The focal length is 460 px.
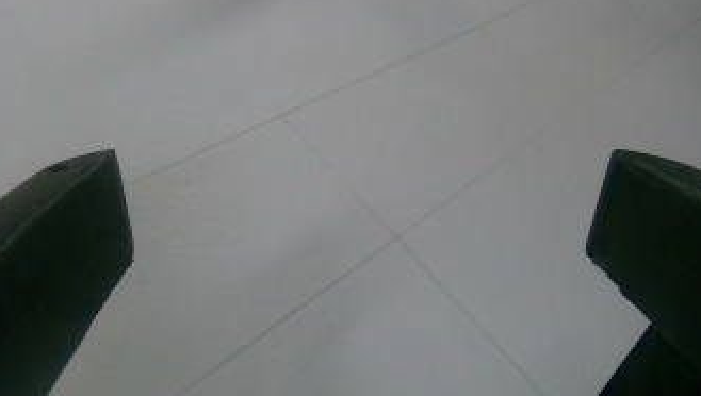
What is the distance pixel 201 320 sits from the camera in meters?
0.181

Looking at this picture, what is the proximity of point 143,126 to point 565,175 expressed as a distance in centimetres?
23.6

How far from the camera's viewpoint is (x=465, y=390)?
0.190m

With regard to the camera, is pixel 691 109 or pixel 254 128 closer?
pixel 254 128

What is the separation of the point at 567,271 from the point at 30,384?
0.771ft

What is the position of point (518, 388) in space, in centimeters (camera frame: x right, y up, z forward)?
(7.1, -8.1, 19.6)

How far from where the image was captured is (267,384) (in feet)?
0.567

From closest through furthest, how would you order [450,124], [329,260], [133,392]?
1. [133,392]
2. [329,260]
3. [450,124]

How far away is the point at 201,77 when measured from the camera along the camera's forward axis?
25.7 centimetres

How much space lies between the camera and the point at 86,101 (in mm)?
230

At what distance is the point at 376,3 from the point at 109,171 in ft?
0.975

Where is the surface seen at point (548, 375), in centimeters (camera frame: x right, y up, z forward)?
(8.6, -7.8, 20.3)

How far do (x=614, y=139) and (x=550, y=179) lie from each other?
0.233ft

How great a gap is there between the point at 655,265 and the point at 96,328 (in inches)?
6.97

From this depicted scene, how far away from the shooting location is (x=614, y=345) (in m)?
0.218

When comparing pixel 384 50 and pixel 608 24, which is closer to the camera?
pixel 384 50

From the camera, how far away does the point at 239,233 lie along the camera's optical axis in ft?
0.681

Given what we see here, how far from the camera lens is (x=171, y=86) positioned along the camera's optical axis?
0.249 m

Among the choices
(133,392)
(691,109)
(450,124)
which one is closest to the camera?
(133,392)

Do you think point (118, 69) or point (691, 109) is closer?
point (118, 69)

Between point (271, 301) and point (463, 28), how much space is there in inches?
9.85

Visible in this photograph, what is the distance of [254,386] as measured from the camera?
0.563 ft

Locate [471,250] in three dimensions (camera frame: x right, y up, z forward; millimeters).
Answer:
(60, -26, 231)
